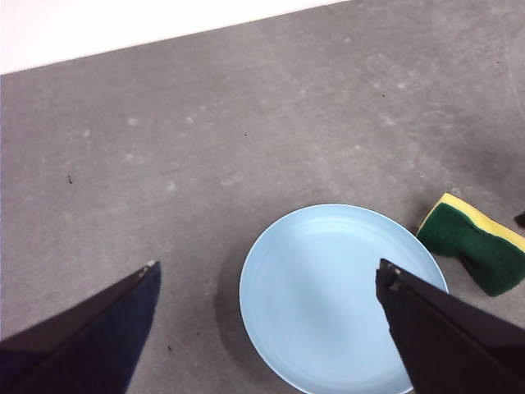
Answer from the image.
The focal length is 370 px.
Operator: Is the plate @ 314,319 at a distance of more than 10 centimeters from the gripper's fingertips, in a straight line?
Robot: Yes.
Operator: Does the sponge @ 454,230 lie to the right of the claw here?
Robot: Yes.
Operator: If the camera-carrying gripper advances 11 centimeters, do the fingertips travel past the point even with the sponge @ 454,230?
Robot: No.
